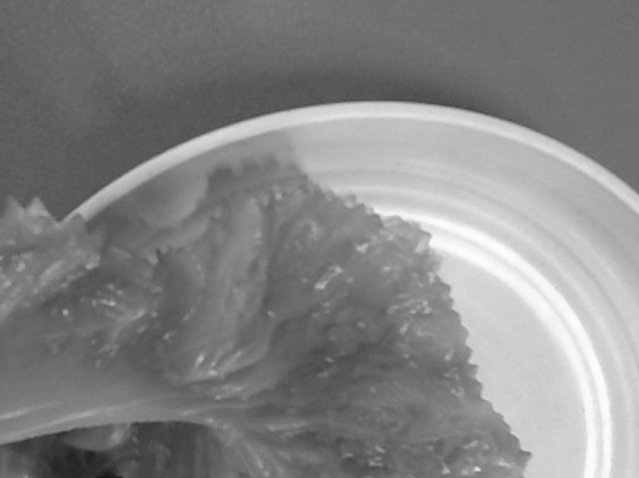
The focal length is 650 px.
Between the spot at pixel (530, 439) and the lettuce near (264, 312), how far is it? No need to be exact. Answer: 86 mm
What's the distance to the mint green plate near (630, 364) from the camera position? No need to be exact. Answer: 166 mm
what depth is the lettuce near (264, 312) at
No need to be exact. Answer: 135 mm
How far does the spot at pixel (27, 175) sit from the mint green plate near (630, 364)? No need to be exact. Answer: 157 mm
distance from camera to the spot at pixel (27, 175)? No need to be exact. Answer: 149 mm
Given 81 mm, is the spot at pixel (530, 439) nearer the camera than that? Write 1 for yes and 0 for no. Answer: 0
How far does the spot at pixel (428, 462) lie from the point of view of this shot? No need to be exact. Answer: 146 mm
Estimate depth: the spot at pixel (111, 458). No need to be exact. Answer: 136 mm
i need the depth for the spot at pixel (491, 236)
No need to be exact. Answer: 156 mm
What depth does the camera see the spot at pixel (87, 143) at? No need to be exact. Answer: 151 mm
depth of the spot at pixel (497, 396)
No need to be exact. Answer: 168 mm
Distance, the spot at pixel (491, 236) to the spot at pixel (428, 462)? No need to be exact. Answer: 55 mm
